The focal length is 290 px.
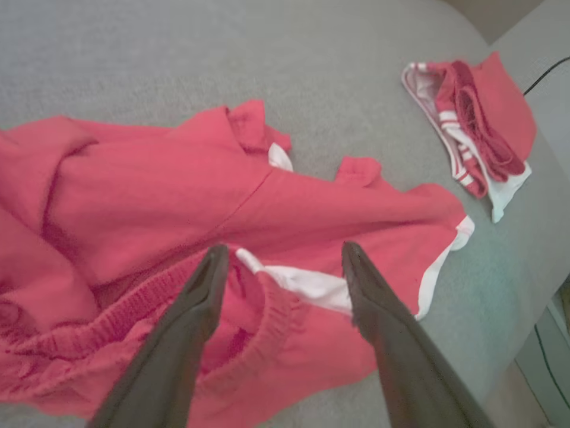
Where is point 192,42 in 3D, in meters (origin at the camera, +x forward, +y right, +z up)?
(0.227, -0.071, 0.132)

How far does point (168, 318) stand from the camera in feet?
0.24

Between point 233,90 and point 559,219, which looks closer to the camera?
point 233,90

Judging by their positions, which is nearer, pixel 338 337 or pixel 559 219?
pixel 338 337

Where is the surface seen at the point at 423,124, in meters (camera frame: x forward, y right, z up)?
(0.302, 0.142, 0.092)

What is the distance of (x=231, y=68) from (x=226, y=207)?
0.14m

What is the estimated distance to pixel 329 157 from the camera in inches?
9.20

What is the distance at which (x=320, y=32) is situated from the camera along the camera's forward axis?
11.59 inches

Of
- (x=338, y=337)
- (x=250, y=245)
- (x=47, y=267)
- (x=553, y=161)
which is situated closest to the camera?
(x=47, y=267)

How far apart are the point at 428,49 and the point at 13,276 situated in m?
0.46

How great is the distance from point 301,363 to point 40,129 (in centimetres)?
15.8

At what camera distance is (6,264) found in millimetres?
105

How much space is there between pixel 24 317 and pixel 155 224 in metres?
0.06

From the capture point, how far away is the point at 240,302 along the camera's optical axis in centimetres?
14.3

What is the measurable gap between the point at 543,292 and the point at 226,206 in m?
0.40

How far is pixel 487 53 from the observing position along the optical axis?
485 millimetres

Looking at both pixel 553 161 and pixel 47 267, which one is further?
pixel 553 161

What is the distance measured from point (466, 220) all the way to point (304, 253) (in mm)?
167

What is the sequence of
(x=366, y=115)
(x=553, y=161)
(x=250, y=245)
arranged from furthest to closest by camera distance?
1. (x=553, y=161)
2. (x=366, y=115)
3. (x=250, y=245)

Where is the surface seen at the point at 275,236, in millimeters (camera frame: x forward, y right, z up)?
(168, -6, -13)

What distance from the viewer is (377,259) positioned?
0.20 m

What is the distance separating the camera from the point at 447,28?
0.45 m

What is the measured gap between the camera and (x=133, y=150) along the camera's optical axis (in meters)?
0.13
